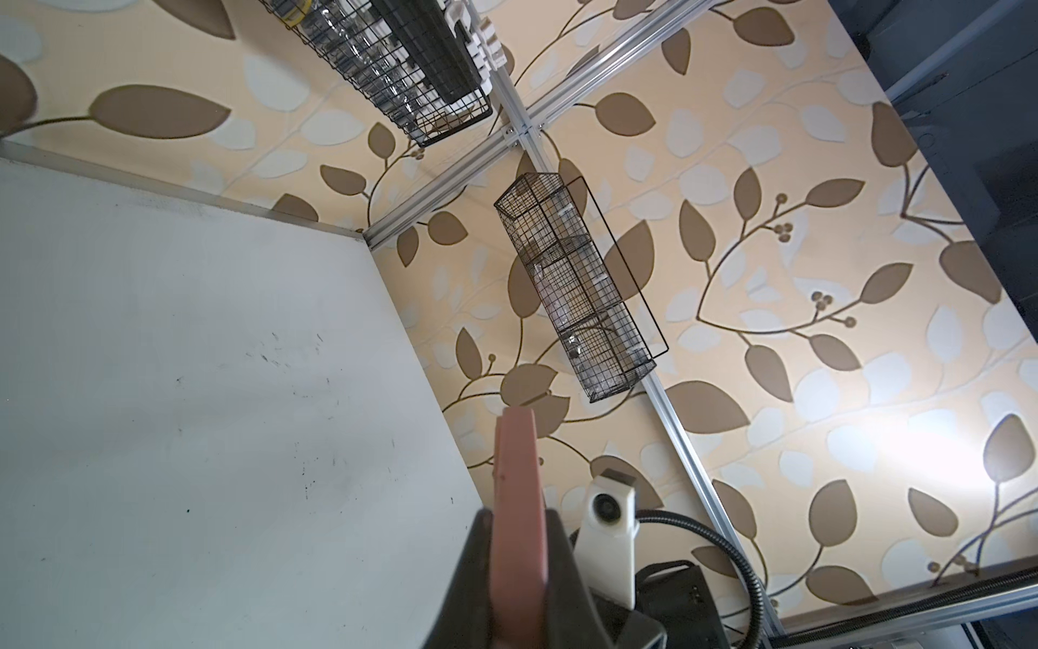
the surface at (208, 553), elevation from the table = 0.0 cm
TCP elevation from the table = 37.5 cm
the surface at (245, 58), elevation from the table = 18.7 cm
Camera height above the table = 42.5 cm
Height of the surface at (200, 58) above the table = 16.0 cm
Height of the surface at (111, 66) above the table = 10.7 cm
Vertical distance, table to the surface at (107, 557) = 0.0 cm
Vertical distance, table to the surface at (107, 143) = 1.7 cm
